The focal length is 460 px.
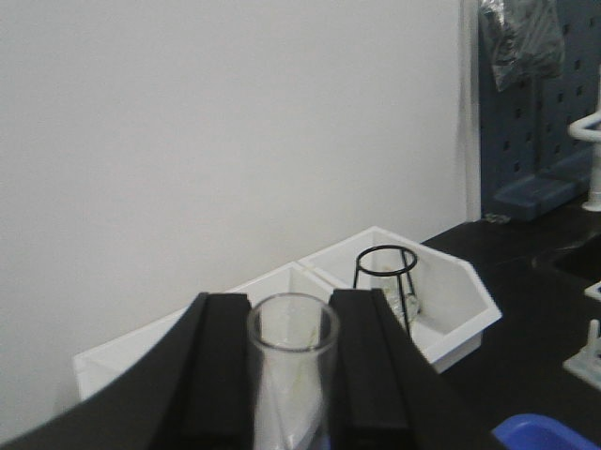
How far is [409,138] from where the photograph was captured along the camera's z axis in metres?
0.858

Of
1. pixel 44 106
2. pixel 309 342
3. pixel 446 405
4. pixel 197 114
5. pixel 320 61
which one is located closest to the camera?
pixel 446 405

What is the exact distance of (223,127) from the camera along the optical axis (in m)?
0.667

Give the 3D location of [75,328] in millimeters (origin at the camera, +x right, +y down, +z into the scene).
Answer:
(-289, 162, 621)

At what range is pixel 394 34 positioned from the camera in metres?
0.786

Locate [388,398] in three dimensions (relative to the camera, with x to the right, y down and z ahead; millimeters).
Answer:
(16, 33, 80)

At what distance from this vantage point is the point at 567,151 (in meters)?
1.077

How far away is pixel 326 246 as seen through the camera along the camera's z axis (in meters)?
0.815

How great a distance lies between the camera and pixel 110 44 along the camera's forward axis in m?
0.568

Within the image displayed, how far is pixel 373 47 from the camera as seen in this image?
0.770 m

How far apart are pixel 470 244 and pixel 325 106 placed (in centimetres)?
39.9

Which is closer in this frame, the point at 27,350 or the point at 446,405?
the point at 446,405

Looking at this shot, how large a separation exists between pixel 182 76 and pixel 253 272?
12.52 inches

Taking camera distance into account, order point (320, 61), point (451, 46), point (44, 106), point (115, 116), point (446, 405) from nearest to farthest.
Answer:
point (446, 405), point (44, 106), point (115, 116), point (320, 61), point (451, 46)

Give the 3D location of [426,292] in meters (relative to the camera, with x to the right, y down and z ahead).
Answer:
(0.195, 0.127, 0.694)

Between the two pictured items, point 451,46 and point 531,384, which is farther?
point 451,46

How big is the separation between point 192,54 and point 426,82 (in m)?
0.437

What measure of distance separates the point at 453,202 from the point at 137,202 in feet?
2.070

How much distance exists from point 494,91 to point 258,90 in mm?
488

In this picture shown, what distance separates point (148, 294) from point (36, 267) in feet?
0.491

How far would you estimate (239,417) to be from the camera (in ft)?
0.250

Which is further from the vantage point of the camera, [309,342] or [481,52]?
[481,52]

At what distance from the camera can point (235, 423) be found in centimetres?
7.5
